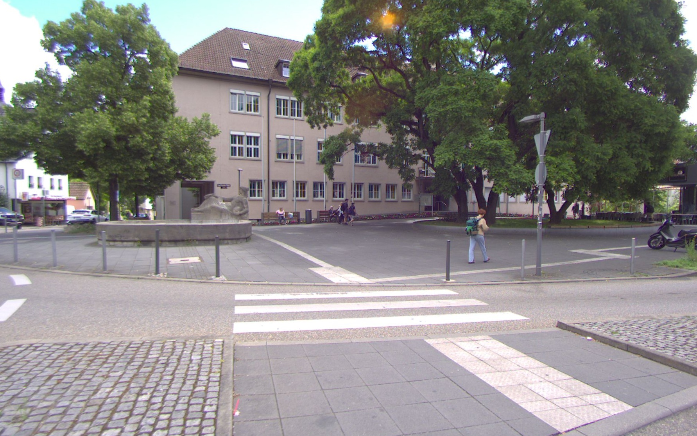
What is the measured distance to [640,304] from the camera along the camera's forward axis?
669 centimetres

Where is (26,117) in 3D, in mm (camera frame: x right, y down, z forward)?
(-15223, -4547, 18178)

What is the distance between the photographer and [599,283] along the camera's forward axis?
28.6ft

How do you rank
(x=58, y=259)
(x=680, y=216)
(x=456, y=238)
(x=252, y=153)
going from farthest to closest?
(x=252, y=153)
(x=680, y=216)
(x=456, y=238)
(x=58, y=259)

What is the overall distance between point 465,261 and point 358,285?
4.39 m

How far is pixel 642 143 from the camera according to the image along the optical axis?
57.4 ft

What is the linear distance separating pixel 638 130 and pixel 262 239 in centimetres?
1696

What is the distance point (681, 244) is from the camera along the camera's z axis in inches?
477

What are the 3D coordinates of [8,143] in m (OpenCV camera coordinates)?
(-16.11, -3.40, 18.19)

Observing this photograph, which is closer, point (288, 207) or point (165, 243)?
point (165, 243)

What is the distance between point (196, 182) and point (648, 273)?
40.9m

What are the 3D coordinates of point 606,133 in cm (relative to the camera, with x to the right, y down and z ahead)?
(1177, -367, 1761)

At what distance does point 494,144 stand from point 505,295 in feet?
34.2

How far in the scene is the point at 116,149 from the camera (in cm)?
1941

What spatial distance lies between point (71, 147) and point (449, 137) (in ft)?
63.1

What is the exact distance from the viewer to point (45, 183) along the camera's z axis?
142 ft

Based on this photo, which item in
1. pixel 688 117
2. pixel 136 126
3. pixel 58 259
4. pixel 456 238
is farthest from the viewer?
pixel 688 117

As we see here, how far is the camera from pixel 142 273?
8.67 m

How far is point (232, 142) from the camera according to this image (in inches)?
1243

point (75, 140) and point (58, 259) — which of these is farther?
point (75, 140)

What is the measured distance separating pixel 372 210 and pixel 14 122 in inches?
1024

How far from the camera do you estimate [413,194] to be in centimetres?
3971

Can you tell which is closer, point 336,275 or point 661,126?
point 336,275
